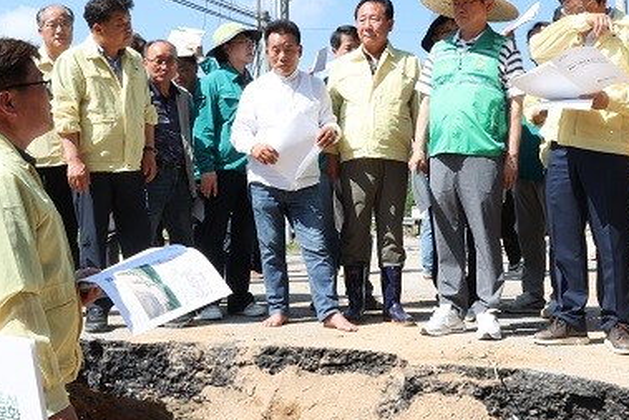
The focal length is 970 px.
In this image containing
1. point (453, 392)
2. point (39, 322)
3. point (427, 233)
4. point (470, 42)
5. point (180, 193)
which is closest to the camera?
point (39, 322)

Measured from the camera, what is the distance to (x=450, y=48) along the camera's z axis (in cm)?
528

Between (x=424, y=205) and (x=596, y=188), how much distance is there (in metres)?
2.35

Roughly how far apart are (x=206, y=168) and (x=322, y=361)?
189 cm

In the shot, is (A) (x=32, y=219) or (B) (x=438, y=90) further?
(B) (x=438, y=90)

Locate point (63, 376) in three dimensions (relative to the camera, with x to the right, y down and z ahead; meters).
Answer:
(-0.71, 0.47, 2.72)

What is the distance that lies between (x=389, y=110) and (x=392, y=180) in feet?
1.35

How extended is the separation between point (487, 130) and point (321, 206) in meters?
1.08

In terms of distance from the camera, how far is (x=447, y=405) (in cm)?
425

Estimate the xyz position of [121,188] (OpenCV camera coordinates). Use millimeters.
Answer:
(-1136, -128, 5681)

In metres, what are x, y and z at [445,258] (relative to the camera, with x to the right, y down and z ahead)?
(0.72, 0.26, 5.34)

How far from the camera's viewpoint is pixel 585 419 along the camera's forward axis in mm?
4104

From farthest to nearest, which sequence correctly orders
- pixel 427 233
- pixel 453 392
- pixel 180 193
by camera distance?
pixel 427 233, pixel 180 193, pixel 453 392

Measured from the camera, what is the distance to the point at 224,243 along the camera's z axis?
6.90m

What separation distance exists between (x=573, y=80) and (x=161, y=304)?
260 centimetres

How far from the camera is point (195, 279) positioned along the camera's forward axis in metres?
2.92

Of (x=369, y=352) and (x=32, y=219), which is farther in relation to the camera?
(x=369, y=352)

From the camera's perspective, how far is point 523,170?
6.63 meters

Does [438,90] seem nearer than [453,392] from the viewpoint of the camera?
No

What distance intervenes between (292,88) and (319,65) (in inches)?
35.1

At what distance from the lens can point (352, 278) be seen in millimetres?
5877

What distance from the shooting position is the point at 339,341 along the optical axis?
200 inches

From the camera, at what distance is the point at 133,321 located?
2.63 metres
